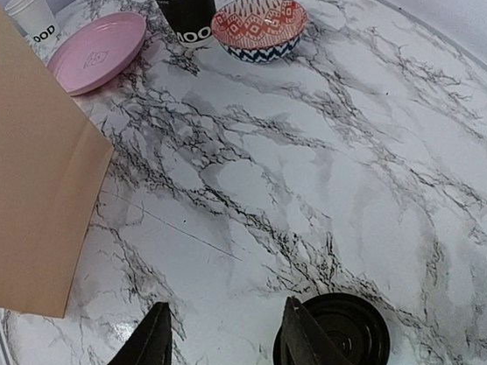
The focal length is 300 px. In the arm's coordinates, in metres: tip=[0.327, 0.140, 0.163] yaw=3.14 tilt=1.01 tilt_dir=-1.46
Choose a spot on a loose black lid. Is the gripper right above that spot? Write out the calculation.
Loose black lid: pixel (335, 332)
Going straight down, the gripper lands at: (260, 322)
Error right in the image ≈ 0.059 m
Error up in the image ≈ -0.014 m
Image right, in the arm's axes = (cos(yaw), sin(yaw)) = (cos(3.14), sin(3.14)) = (-1.000, 0.002)
Image up, in the arm's axes = (-sin(yaw), cos(yaw)) = (-0.002, -1.000)
Move = error right * image right + error up * image up = 0.059 * (-1.000, 0.002) + (-0.014) * (-0.002, -1.000) = (-0.059, 0.014) m
Goal = tip + move = (0.327, 0.140) + (-0.059, 0.014) = (0.268, 0.154) m
Length of the move = sqrt((-0.059)^2 + 0.014^2) = 0.061 m
Lined up (within 0.02 m)? 0.061 >= 0.02, so no
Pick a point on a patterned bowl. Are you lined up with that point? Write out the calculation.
Patterned bowl: pixel (258, 25)
Going straight down, the gripper lands at: (260, 322)
Error right in the image ≈ 0.026 m
Error up in the image ≈ 0.355 m
Image right, in the arm's axes = (cos(yaw), sin(yaw)) = (cos(3.14), sin(3.14)) = (-1.000, 0.002)
Image up, in the arm's axes = (-sin(yaw), cos(yaw)) = (-0.002, -1.000)
Move = error right * image right + error up * image up = 0.026 * (-1.000, 0.002) + 0.355 * (-0.002, -1.000) = (-0.027, -0.355) m
Goal = tip + move = (0.327, 0.140) + (-0.027, -0.355) = (0.300, -0.215) m
Length of the move = sqrt((-0.027)^2 + (-0.355)^2) = 0.356 m
Lined up (within 0.02 m)? 0.356 >= 0.02, so no
